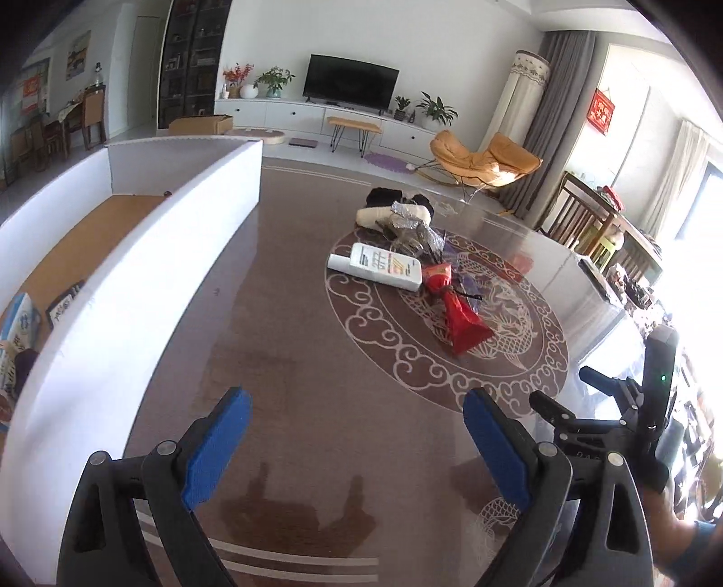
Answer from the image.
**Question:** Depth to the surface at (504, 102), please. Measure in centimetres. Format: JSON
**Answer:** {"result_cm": 181.7}

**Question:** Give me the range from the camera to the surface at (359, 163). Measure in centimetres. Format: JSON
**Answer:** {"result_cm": 208.5}

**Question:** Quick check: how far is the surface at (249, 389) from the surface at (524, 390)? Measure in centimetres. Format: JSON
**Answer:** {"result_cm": 26.6}

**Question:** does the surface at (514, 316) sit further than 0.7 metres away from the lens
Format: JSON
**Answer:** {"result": false}

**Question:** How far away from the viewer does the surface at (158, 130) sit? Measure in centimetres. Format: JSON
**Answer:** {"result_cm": 208.9}

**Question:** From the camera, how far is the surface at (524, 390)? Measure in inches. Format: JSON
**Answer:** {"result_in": 9.8}

